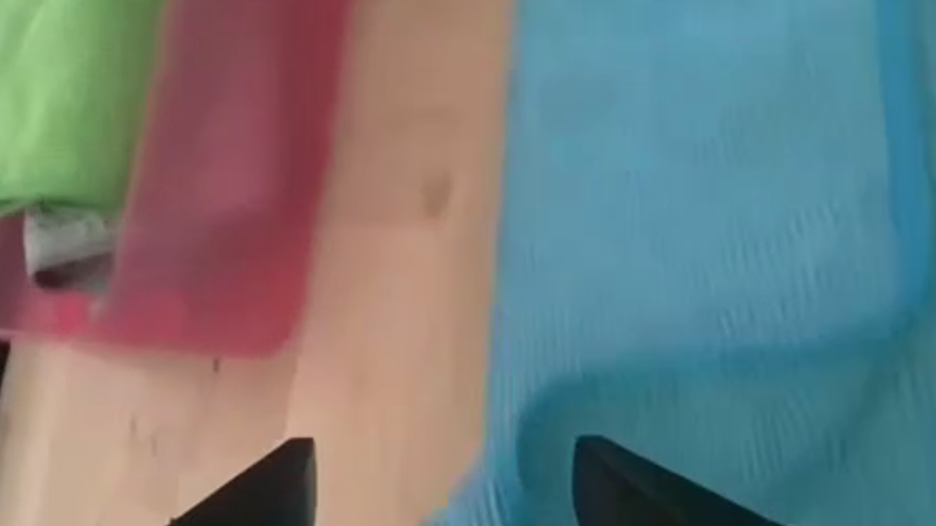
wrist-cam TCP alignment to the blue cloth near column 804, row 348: right 3 inches, up 1 inch
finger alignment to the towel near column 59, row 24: left 4 inches, up 3 inches
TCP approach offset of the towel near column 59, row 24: 5 inches
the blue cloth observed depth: 5 inches
